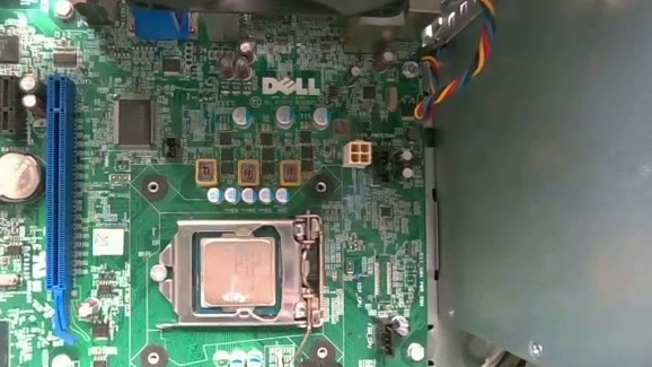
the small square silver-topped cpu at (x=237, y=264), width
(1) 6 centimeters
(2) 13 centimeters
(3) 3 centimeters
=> (3) 3 centimeters
